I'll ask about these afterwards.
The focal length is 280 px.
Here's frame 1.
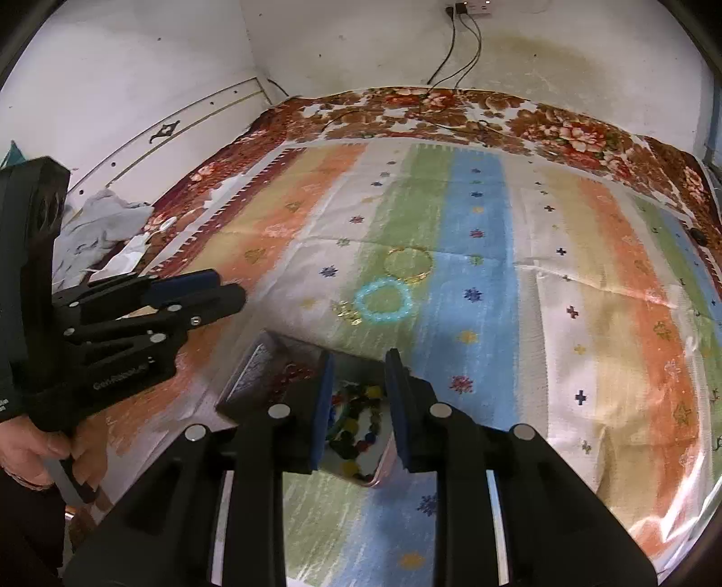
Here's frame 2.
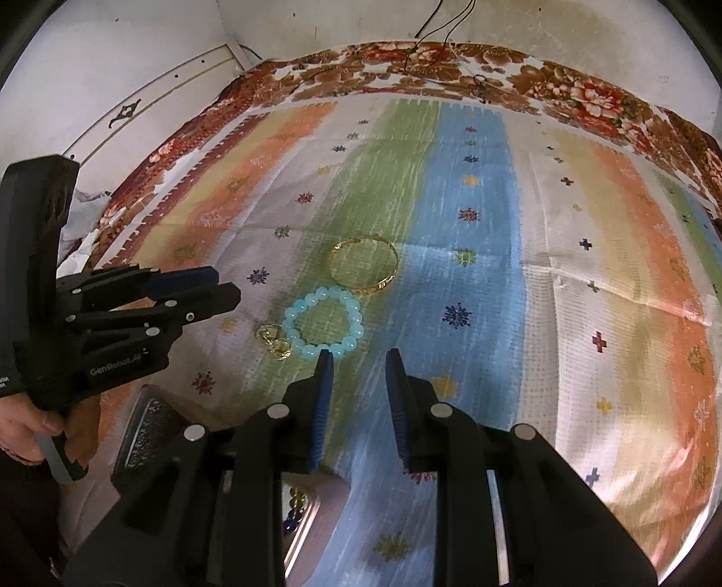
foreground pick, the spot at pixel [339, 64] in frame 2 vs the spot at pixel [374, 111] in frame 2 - the spot at pixel [374, 111] in frame 2
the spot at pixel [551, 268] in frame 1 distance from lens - 12.6 inches
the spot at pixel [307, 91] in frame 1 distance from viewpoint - 41.0 inches
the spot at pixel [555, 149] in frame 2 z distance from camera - 13.0 inches
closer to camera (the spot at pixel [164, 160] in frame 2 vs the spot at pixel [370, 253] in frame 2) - the spot at pixel [370, 253] in frame 2
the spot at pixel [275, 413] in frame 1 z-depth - 3.0 inches
